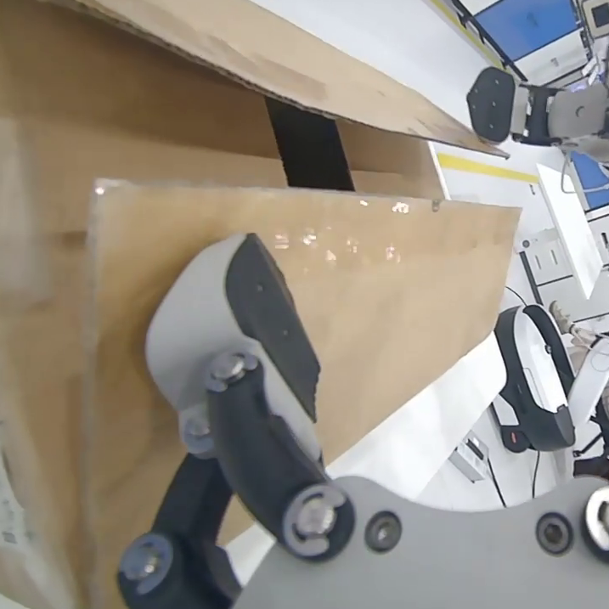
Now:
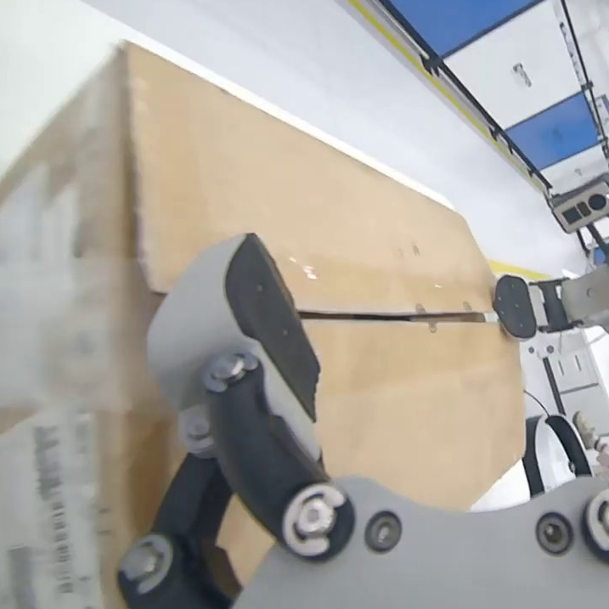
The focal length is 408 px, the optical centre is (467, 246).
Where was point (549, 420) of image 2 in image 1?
[526, 309]
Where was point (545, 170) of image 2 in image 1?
[520, 61]
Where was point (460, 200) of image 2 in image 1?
[430, 96]
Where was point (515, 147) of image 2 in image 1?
[486, 35]
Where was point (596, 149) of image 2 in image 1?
[574, 36]
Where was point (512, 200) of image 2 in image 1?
hidden
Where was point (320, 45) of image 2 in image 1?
out of view
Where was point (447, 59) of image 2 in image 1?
out of view
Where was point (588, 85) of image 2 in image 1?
out of view
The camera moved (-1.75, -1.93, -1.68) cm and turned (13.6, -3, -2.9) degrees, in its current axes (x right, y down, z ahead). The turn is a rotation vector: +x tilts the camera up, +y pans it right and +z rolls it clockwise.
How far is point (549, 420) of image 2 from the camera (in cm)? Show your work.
Same point in image 1: (526, 309)
Lens distortion: small
Corrected for the turn = (526, 309) rotated by (-13.6, 3, 2.9) degrees = (547, 419)
Shift in x = 547 − 549 = -2 px, too small to triangulate
Depth ≈ 196.0 cm
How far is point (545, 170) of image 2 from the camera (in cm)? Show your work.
Same point in image 1: (520, 61)
Lens distortion: small
Corrected for the turn = (520, 61) rotated by (-13.6, 3, 2.9) degrees = (544, 170)
Shift in x = 544 − 545 = -1 px, too small to triangulate
Depth ≈ 532.5 cm
